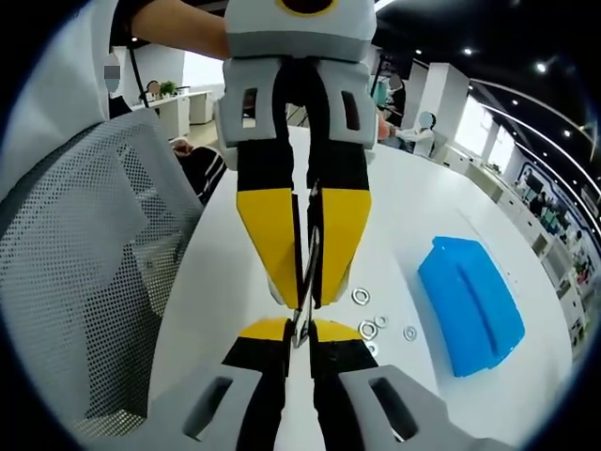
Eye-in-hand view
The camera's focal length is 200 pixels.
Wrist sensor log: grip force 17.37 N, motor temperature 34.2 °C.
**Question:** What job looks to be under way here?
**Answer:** Two grippers seem to be handling a slim metal object together, perhaps passing it from one to the other.

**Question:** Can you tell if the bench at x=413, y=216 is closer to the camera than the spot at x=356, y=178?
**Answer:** no

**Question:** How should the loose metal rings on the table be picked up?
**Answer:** Pinch them gently by the edges.

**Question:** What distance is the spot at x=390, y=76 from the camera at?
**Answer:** I'd estimate 1336 mm.

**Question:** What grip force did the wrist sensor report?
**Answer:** 17.37 N

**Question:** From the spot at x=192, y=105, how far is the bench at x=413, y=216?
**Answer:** Just about 4268 mm.

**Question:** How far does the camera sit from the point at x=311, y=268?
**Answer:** Estimated at 76 mm.

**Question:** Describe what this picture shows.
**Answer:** Two grippers with yellow and black fingers meet at a slim metal object above a white table with some metal rings and a bright blue object on it, in a busy office or lab.

